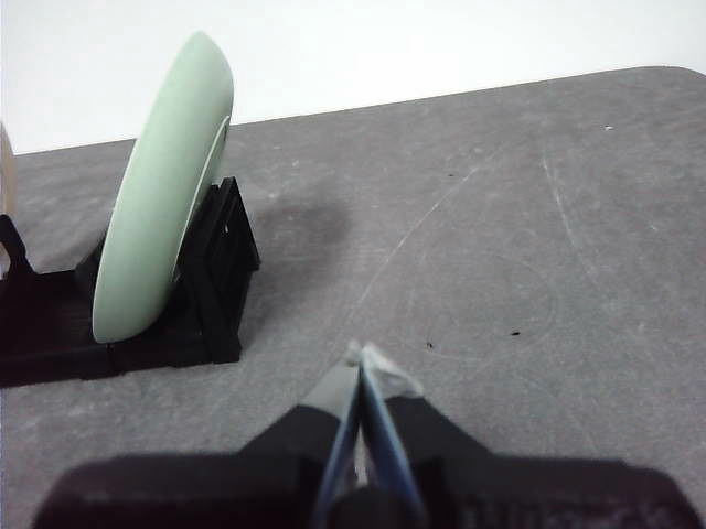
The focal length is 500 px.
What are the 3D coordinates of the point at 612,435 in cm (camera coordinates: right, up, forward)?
(11.9, -8.2, 23.8)

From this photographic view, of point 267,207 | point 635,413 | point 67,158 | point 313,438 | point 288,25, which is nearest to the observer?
point 313,438

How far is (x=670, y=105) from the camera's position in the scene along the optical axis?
1.892 ft

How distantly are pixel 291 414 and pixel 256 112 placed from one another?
694mm

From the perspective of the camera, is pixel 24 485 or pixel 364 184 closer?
pixel 24 485

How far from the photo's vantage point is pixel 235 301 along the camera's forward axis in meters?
0.344

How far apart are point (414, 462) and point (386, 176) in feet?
1.510

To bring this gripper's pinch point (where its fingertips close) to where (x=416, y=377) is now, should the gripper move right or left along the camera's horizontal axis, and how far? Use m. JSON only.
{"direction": "right", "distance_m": 0.031}

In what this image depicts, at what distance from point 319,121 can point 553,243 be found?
0.425 meters

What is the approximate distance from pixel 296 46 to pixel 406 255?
425 millimetres

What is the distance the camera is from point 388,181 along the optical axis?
508 mm

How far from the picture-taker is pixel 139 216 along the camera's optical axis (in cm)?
22.8

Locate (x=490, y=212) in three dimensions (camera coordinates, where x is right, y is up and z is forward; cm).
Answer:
(11.1, 4.4, 42.8)

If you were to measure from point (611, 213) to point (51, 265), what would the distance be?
1.602 ft

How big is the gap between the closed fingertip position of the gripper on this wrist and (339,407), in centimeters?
3.9

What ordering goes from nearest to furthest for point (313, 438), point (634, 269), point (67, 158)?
point (313, 438) → point (634, 269) → point (67, 158)

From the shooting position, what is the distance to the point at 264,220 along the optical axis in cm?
47.2

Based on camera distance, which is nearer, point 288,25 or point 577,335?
point 577,335

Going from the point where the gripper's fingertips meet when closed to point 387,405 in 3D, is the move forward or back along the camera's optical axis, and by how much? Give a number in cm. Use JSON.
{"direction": "back", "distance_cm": 3.8}

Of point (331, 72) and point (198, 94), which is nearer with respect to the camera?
point (198, 94)

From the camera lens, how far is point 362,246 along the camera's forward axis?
0.410 meters

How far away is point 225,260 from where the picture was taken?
1.076 feet

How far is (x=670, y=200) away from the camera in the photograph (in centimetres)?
40.5

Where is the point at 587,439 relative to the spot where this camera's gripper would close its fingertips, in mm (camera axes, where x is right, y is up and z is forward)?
(108, -58, 105)

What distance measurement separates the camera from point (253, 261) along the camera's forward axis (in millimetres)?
401

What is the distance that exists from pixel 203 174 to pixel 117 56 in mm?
539

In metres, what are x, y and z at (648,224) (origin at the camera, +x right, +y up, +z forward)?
(0.218, 0.029, 0.380)
